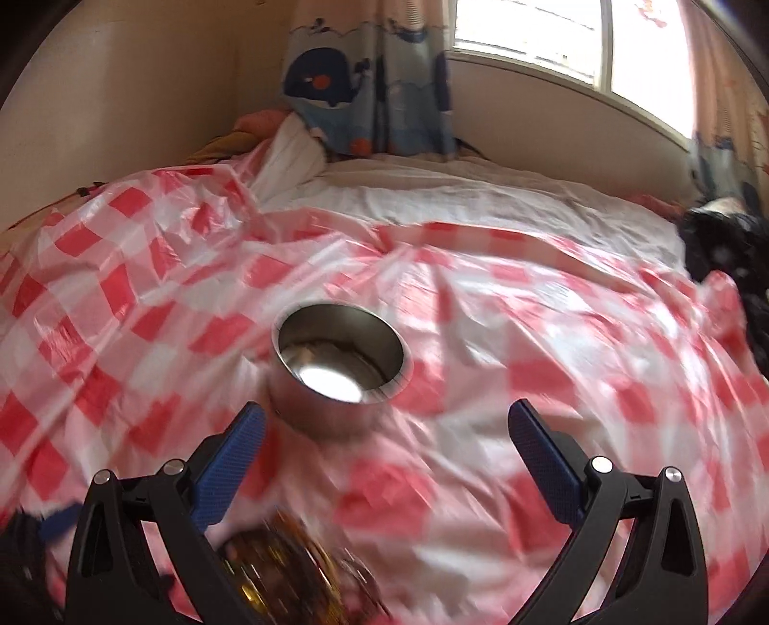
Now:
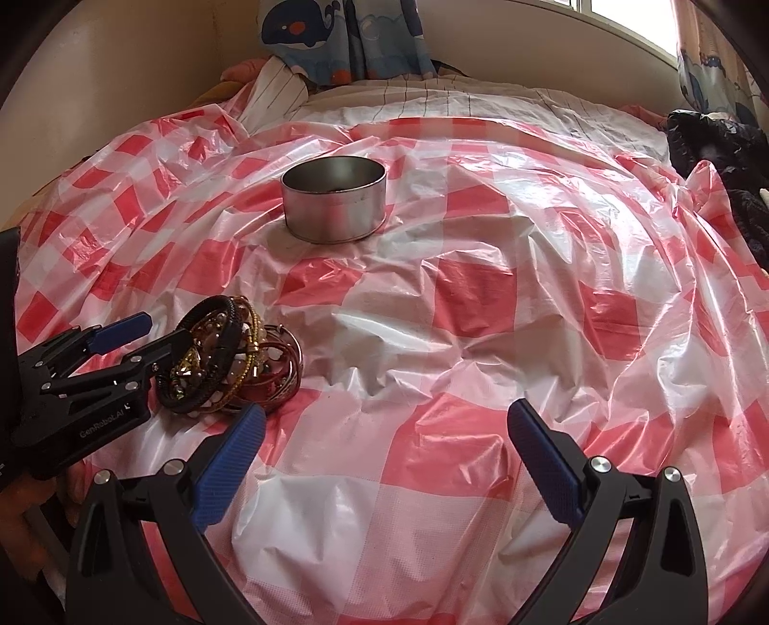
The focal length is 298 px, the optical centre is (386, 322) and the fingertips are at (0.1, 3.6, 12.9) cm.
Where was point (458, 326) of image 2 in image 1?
[526, 541]
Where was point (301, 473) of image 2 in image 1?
out of view
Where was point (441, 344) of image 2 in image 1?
[511, 563]
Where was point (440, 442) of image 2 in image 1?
out of view
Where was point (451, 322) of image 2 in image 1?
[520, 539]
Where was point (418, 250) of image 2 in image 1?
[489, 458]
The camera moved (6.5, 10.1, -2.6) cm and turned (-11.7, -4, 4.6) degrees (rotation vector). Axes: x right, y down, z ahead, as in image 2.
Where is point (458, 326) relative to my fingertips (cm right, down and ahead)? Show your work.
In image 1: (526, 541)
Lens distortion: too large to triangulate
Depth by eye ~ 17.8 cm
Right of the camera = (x - centre x) * depth / focal length = (458 - 386) * 17.8 / 298 = 4.3 cm
Down from the camera = (y - centre y) * depth / focal length = (326 - 322) * 17.8 / 298 = 0.2 cm
Offset = (right, down, depth) - fingertips = (4.3, 0.2, 17.8) - (0.1, 3.6, 12.9) = (4.2, -3.4, 4.9) cm
If I closed now, would that point be between the fingertips? no
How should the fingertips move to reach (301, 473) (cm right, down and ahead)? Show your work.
In image 1: out of view, so can't triangulate
Depth by eye ~ 11.9 cm
Right of the camera ~ -3.9 cm
Down from the camera ~ 6.9 cm
Offset = (right, down, depth) - fingertips = (-3.9, 6.9, 11.9) - (0.1, 3.6, 12.9) = (-4.0, 3.3, -1.0) cm
If I closed now, would that point be between the fingertips? no
